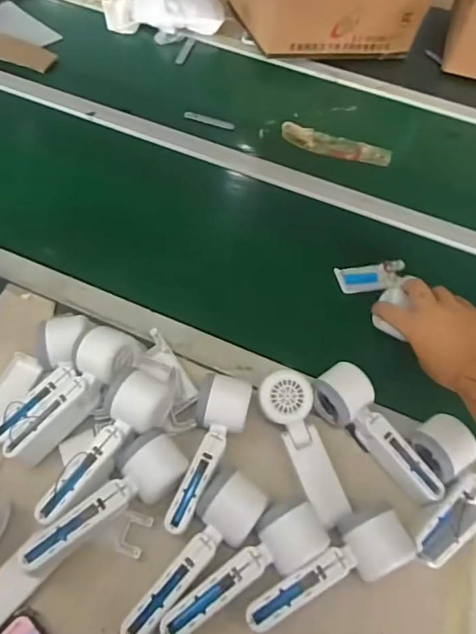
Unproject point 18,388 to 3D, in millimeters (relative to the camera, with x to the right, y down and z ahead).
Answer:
(-256, 82, 556)

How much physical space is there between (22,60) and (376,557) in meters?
1.013

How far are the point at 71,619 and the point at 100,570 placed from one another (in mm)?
43

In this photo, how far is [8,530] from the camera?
47.7cm

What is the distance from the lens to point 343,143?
0.826 m

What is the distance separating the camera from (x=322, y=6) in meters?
0.860

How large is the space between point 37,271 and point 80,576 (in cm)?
37.9

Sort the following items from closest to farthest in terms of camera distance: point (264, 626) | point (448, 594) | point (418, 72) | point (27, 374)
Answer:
point (264, 626) → point (448, 594) → point (27, 374) → point (418, 72)

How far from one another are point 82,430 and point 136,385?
0.096 metres

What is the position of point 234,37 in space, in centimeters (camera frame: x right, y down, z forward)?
(-0.8, -60.2, 98.1)

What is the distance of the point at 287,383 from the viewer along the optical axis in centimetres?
51.4

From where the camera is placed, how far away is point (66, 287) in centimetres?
62.9

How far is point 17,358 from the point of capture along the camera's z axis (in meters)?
0.567

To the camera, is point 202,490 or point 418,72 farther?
point 418,72

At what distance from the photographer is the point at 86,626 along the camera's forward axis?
0.442 meters

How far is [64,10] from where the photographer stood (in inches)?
40.54

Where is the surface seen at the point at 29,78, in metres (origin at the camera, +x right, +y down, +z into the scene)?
(-0.388, -0.444, 0.855)

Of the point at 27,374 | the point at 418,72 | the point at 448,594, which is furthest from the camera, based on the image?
the point at 418,72

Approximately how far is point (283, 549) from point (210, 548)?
0.067 metres

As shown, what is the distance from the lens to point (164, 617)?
41.7cm

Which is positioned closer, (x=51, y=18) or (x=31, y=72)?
(x=31, y=72)

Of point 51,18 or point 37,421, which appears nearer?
point 37,421

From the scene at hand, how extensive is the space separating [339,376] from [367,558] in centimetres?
18.3
